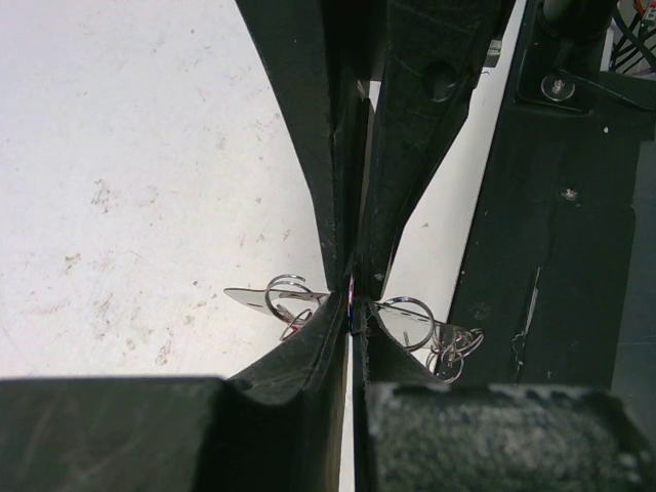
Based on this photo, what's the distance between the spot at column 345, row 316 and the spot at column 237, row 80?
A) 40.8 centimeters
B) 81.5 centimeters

A

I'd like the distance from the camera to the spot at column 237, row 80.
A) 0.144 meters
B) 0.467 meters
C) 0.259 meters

B

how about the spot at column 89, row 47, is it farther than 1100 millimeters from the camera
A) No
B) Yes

A

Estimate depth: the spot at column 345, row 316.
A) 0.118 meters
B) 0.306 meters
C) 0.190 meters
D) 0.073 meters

A

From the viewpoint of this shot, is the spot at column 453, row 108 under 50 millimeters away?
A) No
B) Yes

A

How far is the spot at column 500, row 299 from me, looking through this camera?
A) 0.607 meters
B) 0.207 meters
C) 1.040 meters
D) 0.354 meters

D

